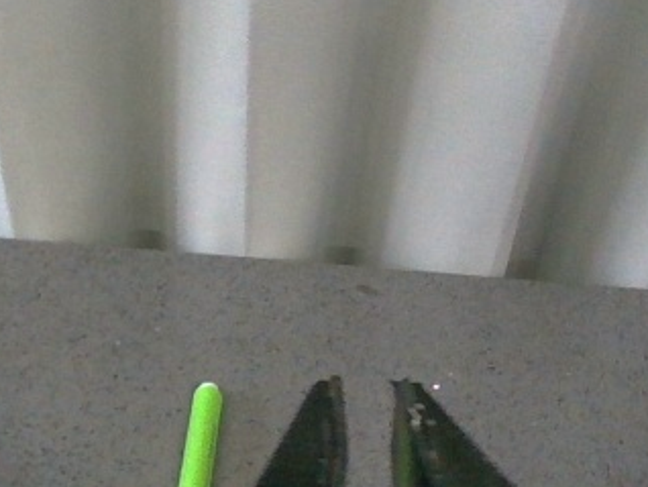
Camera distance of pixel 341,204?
It's roughly 578 millimetres from the lens.
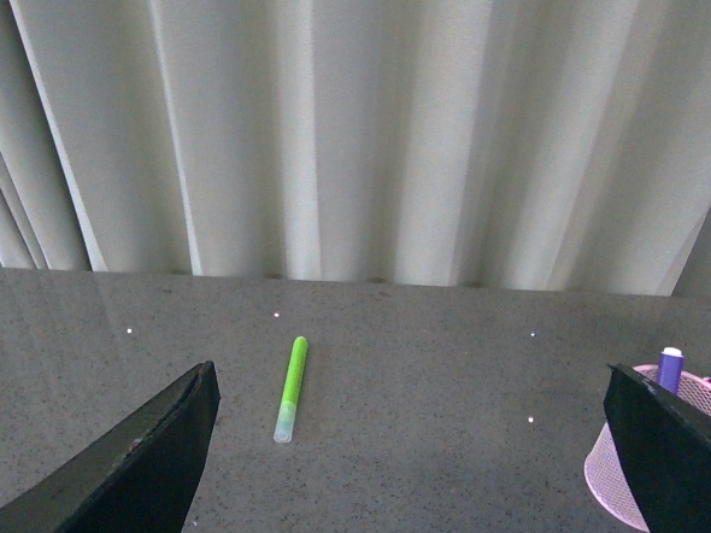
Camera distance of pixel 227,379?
It's roughly 490 millimetres from the lens.
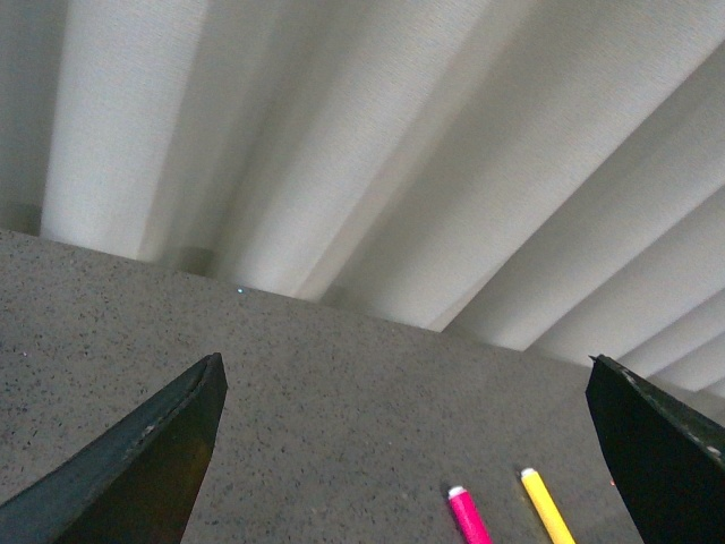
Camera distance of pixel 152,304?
It's roughly 333 millimetres from the lens.
